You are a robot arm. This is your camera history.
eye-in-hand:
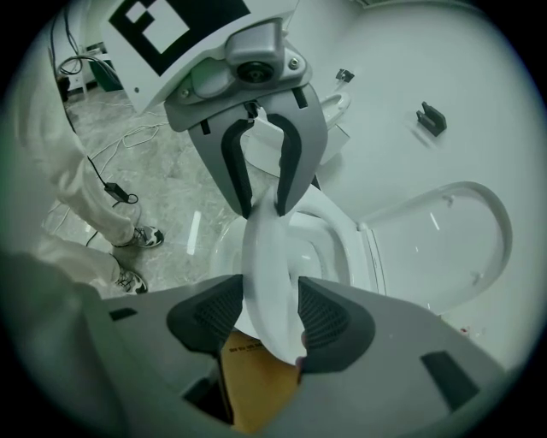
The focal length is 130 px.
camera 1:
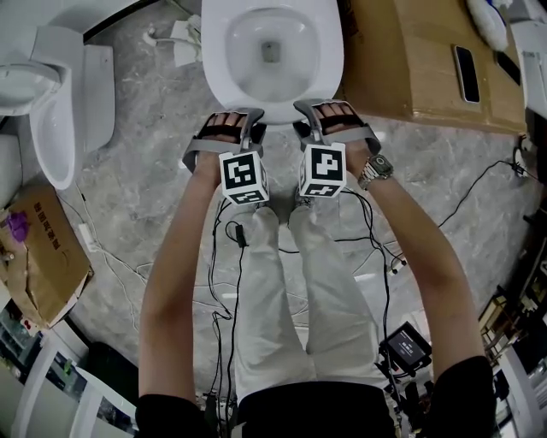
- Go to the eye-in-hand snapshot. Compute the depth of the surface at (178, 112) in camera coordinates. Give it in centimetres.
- Around 6.6 cm.
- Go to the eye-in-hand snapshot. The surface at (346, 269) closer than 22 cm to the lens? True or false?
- False.
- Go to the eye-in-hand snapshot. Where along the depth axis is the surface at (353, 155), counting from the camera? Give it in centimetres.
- Around 87.9 cm.
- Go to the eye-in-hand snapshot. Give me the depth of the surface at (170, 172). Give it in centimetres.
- I'd estimate 70.7 cm.
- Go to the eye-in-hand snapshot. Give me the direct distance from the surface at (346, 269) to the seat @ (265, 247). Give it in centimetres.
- About 41.1 cm.
